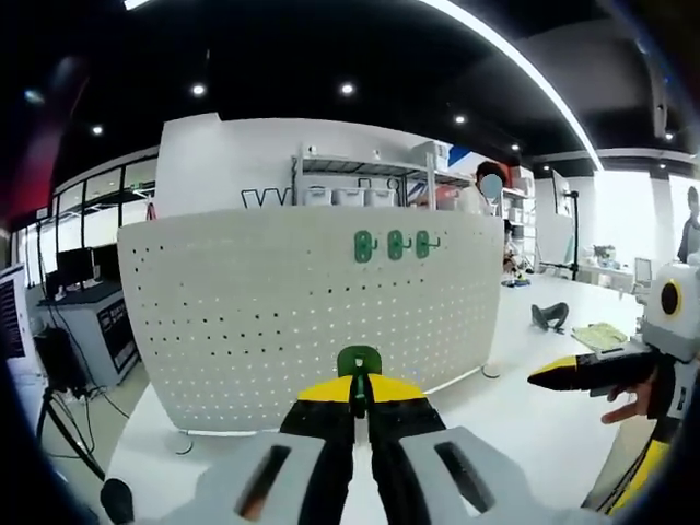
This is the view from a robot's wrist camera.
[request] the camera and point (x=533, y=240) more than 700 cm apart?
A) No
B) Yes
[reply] A) No
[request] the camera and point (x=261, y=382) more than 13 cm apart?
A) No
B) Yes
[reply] B) Yes
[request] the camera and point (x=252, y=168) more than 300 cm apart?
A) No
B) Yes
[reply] A) No
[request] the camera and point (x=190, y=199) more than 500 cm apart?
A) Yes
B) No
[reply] B) No
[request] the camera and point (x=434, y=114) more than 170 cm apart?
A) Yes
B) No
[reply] A) Yes
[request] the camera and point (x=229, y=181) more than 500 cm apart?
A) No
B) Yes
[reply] A) No
